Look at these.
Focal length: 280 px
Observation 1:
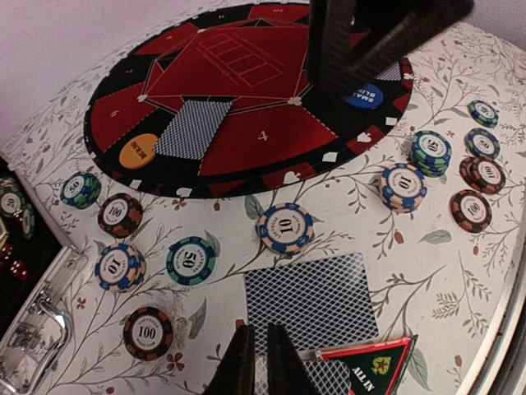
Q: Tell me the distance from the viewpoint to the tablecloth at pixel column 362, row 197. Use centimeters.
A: 21.8 cm
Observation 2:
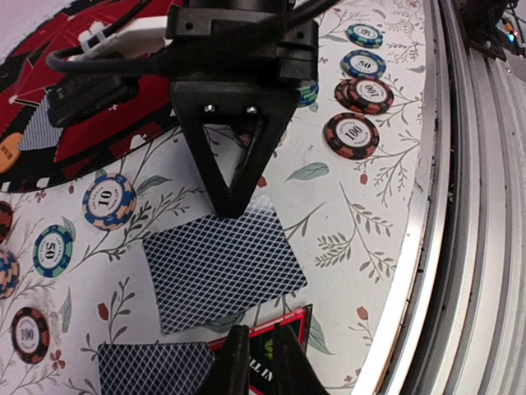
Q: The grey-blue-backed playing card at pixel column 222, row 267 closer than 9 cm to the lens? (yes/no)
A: No
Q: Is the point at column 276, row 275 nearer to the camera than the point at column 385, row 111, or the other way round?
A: The point at column 276, row 275
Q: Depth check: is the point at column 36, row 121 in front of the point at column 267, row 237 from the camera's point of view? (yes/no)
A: No
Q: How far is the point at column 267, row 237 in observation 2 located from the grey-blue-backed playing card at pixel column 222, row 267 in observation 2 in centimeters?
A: 3.2 cm
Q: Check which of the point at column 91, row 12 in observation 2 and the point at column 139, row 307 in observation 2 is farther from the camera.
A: The point at column 91, row 12 in observation 2
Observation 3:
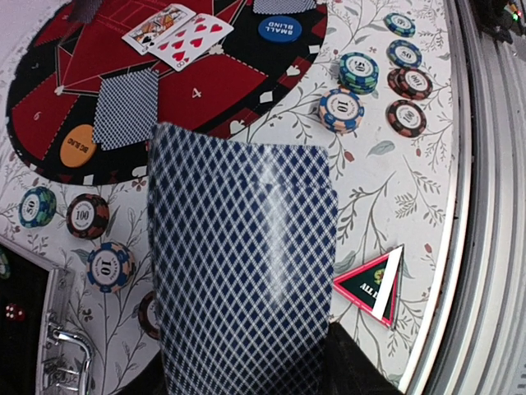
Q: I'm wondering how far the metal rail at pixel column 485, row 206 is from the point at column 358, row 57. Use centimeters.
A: 19.2 cm
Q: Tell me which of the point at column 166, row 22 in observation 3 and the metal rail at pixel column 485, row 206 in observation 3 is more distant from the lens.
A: The point at column 166, row 22 in observation 3
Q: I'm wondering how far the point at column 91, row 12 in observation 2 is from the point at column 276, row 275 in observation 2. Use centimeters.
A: 48.4 cm
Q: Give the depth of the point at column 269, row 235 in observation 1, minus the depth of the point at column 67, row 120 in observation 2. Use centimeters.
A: 7.9 cm
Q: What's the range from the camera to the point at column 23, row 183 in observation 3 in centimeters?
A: 24.1 cm
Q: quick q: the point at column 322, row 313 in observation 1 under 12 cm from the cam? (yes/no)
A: No
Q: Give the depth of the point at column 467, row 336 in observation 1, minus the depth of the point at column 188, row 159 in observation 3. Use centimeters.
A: 7.9 cm
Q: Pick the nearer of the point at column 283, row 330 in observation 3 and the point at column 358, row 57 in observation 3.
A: The point at column 283, row 330 in observation 3
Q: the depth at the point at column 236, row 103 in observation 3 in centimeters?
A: 24.8 cm
